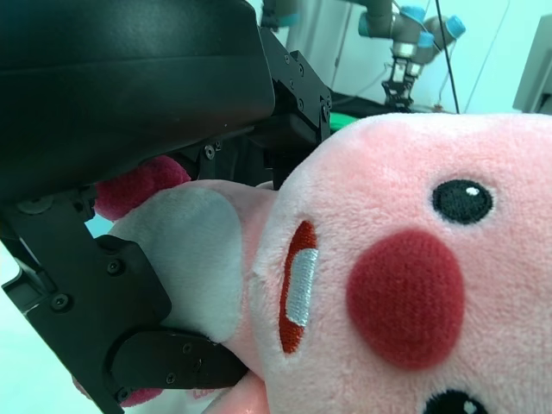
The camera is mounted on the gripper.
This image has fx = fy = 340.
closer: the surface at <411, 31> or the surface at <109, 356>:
surface at <109, 356>
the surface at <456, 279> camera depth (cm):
7
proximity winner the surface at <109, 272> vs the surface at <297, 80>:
surface at <109, 272>
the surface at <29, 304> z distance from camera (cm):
7
